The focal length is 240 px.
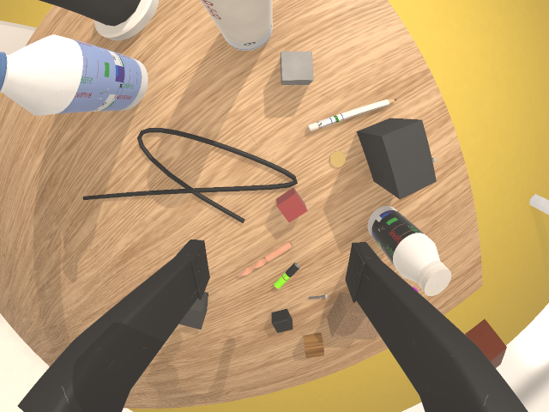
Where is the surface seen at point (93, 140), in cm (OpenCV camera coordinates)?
(-24.3, -8.8, 24.8)

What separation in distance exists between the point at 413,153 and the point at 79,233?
46.8 cm

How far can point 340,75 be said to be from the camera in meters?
0.229

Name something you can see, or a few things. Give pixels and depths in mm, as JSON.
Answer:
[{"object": "pencil", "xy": [349, 114], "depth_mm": 237}, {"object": "coin", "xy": [337, 159], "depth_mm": 260}, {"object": "bottle", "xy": [409, 250], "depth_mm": 197}, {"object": "can", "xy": [242, 21], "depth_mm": 140}, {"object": "block", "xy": [398, 155], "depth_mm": 192}, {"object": "cube", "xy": [291, 205], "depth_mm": 255}]

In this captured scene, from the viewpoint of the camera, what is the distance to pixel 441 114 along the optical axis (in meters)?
0.239

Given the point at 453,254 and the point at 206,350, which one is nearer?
the point at 453,254

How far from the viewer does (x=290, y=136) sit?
253 millimetres

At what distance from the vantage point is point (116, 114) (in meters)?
0.238

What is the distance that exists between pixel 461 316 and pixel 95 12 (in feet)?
9.236

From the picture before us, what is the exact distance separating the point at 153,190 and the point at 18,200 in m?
0.355

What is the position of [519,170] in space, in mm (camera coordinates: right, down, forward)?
(1921, -279, 1155)

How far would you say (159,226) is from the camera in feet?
0.954

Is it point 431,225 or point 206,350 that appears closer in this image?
point 431,225

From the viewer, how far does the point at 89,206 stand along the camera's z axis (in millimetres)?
281

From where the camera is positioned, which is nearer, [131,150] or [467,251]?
[131,150]

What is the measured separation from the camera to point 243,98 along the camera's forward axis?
0.238 meters

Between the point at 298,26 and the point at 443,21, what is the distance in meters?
1.460

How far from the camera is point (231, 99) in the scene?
0.782ft
